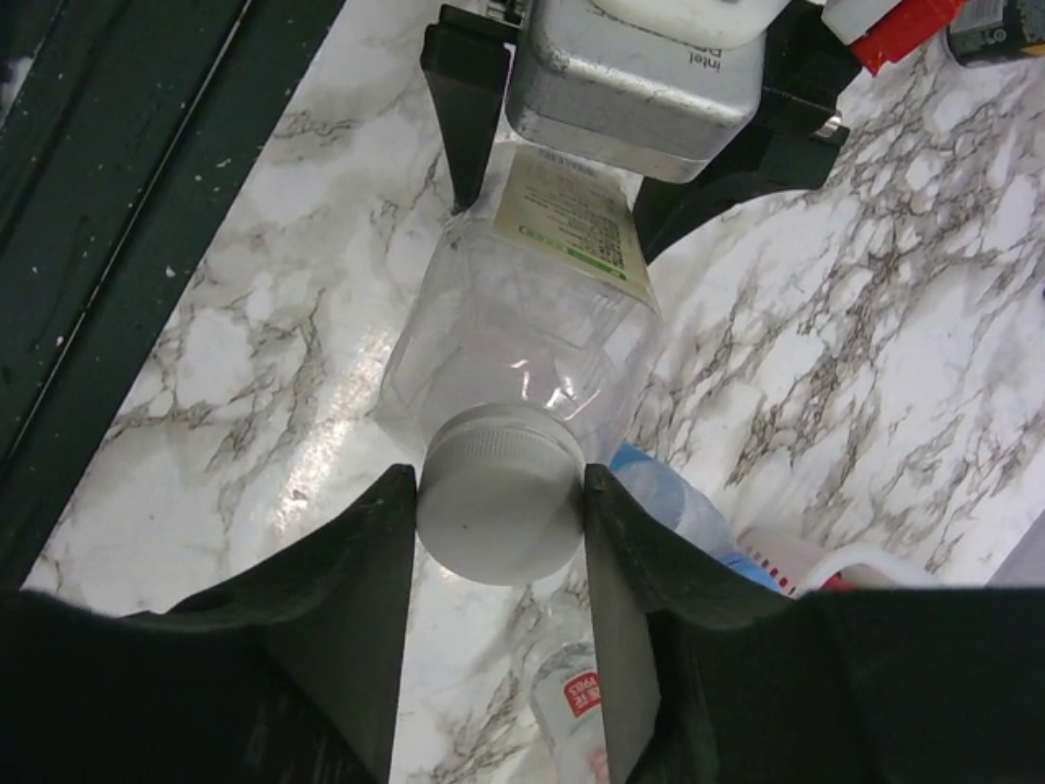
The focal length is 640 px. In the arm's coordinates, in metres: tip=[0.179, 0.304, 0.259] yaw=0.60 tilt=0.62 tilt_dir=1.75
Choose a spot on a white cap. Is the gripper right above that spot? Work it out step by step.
White cap: pixel (498, 497)
Spot straight below the gripper: (500, 480)
Offset right in the image ~ -0.003 m
Offset up in the image ~ -0.001 m
Image right, in the arm's axes = (cos(yaw), sin(yaw)) = (cos(0.60), sin(0.60)) = (0.825, 0.565)
Image up, in the arm's axes = (-sin(yaw), cos(yaw)) = (-0.565, 0.825)
Move = offset right * image right + offset up * image up = -0.003 * (0.825, 0.565) + (-0.001) * (-0.565, 0.825) = (-0.002, -0.003) m
New position = tip + move = (0.179, 0.304) + (-0.002, -0.003) = (0.177, 0.301) m
Distance to move = sqrt((-0.002)**2 + (-0.003)**2) = 0.004 m
Lined up (within 0.02 m)? 0.004 < 0.02, so yes
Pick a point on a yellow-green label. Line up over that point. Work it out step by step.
Yellow-green label: pixel (564, 208)
Spot straight below the gripper: (500, 480)
Offset right in the image ~ 0.047 m
Offset up in the image ~ 0.058 m
Image right, in the arm's axes = (cos(yaw), sin(yaw)) = (cos(0.60), sin(0.60)) = (0.825, 0.565)
Image up, in the arm's axes = (-sin(yaw), cos(yaw)) = (-0.565, 0.825)
Move = offset right * image right + offset up * image up = 0.047 * (0.825, 0.565) + 0.058 * (-0.565, 0.825) = (0.006, 0.074) m
New position = tip + move = (0.179, 0.304) + (0.006, 0.074) = (0.185, 0.378) m
Distance to move = sqrt(0.006**2 + 0.074**2) = 0.074 m
Lined up to begin with (within 0.02 m)? 0.074 >= 0.02, so no
